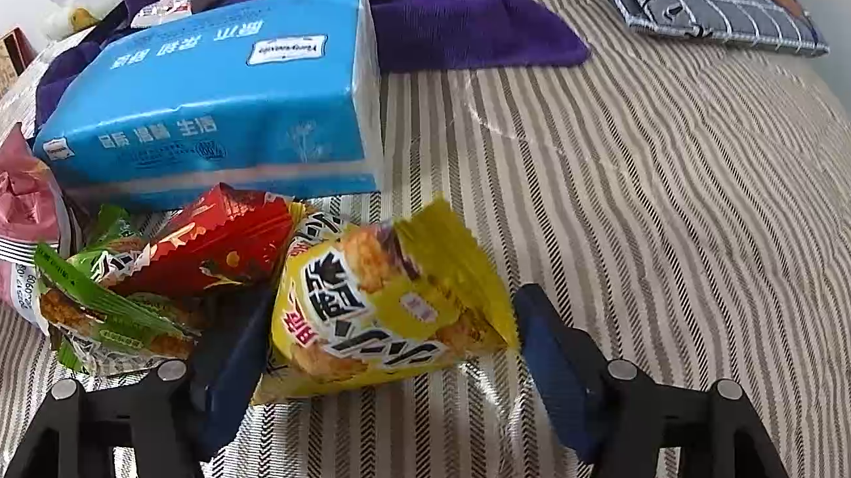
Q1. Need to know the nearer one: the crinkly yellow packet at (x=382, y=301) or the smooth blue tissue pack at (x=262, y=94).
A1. Should be the crinkly yellow packet.

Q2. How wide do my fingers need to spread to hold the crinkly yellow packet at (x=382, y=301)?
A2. About 5.5 centimetres.

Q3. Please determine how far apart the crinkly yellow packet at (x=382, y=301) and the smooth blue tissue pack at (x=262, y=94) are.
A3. Roughly 7.6 centimetres in a straight line.

